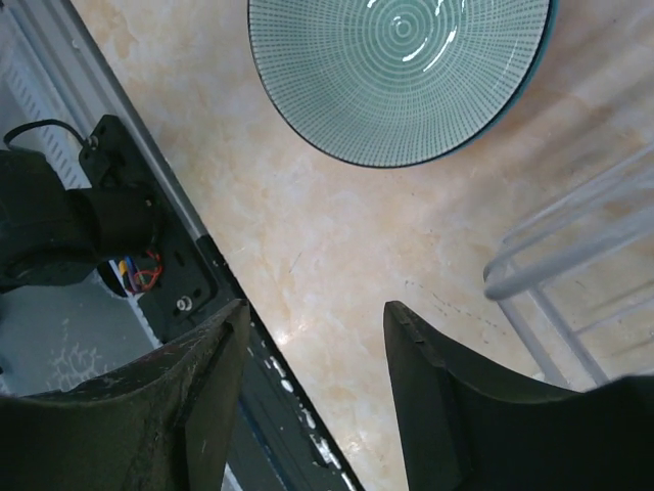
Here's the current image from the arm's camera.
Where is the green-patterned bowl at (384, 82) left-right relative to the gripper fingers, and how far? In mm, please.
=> Approximately 32 mm to the right.
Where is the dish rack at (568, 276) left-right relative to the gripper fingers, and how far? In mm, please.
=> Approximately 139 mm to the right.
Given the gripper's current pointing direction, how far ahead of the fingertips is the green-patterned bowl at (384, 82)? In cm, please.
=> 10.6 cm ahead.
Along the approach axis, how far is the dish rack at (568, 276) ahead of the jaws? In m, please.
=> 0.050 m or so.
